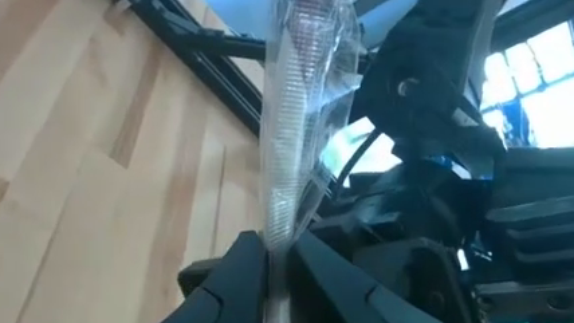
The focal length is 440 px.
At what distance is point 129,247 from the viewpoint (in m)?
0.365

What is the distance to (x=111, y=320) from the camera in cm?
32.1

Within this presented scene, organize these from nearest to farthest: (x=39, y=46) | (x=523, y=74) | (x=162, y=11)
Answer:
(x=39, y=46) < (x=162, y=11) < (x=523, y=74)

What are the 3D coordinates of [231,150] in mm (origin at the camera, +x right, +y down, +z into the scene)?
(-77, -14, 586)

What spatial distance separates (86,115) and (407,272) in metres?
0.332

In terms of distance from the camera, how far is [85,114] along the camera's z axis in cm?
38.1

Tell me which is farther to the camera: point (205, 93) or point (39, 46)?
point (205, 93)

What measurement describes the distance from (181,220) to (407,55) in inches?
11.22

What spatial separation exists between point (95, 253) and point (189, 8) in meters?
0.420

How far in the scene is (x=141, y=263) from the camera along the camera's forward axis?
0.370 meters

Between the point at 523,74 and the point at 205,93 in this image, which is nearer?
the point at 205,93

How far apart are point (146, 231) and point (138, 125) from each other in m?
0.117

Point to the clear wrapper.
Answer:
[306, 82]

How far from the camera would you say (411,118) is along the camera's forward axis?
0.793 ft

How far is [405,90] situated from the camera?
24.5 cm

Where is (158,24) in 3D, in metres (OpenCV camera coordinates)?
(-0.160, -0.171, 0.529)

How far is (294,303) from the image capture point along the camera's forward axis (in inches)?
3.53

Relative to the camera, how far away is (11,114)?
0.314m
